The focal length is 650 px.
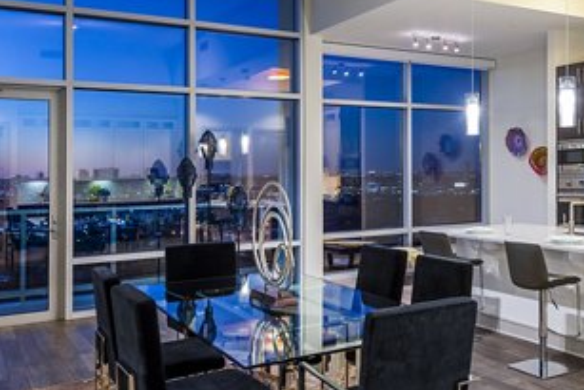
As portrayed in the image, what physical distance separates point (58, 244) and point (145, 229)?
788 mm

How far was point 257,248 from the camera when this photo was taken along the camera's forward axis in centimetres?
399

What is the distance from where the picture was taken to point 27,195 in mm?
6623

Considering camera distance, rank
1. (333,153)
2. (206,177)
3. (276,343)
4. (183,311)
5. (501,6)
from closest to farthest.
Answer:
(276,343) → (183,311) → (501,6) → (206,177) → (333,153)

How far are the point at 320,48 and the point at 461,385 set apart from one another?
5573 millimetres

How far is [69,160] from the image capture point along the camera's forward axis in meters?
6.60

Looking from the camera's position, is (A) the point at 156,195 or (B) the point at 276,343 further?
(A) the point at 156,195

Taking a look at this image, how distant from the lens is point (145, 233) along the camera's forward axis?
695 cm

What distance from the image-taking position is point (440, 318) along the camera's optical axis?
2.36 m

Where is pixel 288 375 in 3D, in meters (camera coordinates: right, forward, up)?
(-0.01, 3.02, -0.81)

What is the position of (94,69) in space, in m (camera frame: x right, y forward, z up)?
(-1.88, 6.70, 1.23)

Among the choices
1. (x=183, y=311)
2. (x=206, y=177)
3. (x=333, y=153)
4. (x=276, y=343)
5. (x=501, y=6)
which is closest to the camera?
(x=276, y=343)

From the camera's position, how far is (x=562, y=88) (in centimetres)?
491

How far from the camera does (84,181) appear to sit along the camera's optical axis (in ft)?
22.1

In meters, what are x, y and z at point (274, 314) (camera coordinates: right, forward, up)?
(-0.07, 3.47, -0.62)

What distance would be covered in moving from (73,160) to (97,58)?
3.37ft

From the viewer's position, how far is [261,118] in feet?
24.4

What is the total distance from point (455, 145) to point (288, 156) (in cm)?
298

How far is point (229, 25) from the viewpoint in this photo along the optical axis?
7.11 metres

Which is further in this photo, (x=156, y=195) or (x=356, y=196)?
(x=356, y=196)

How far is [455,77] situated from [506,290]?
4.68m

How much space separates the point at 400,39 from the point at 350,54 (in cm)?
88
